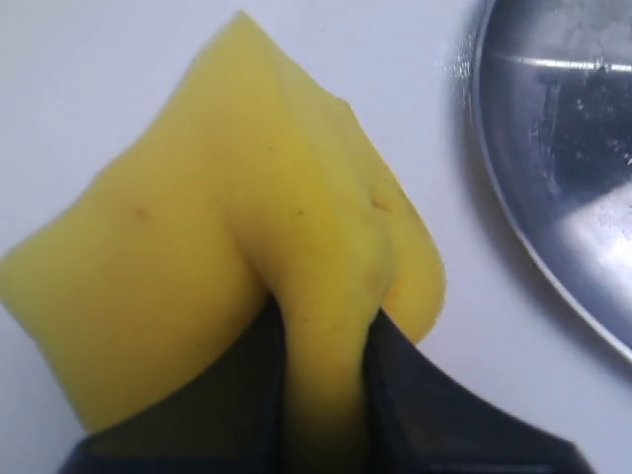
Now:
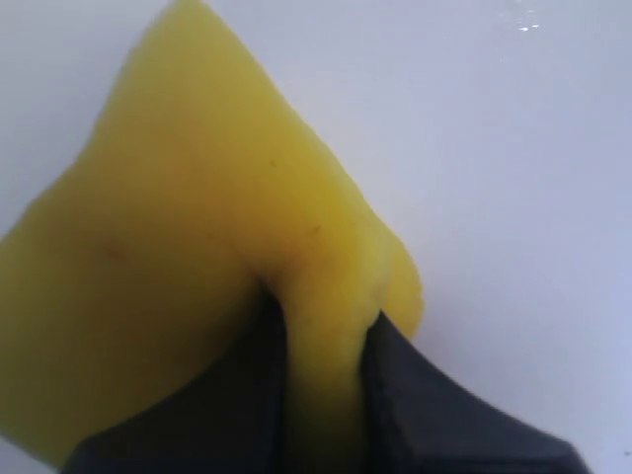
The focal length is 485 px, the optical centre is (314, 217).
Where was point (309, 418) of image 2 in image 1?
moved
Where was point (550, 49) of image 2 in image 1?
out of view
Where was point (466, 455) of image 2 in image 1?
on the gripper
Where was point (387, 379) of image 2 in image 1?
on the gripper
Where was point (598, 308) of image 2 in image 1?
out of view
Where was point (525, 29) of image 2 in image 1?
out of view
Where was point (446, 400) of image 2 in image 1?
on the gripper
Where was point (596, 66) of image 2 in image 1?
out of view
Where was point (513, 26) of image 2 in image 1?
out of view
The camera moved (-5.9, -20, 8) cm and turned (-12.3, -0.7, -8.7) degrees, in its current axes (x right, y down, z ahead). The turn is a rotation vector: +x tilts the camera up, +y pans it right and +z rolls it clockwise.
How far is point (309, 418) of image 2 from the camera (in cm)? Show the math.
In image 1: it moved, so can't triangulate
Depth by eye ≈ 9.3 cm
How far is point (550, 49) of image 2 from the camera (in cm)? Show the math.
In image 1: out of view, so can't triangulate
Depth by eye ≈ 14.4 cm
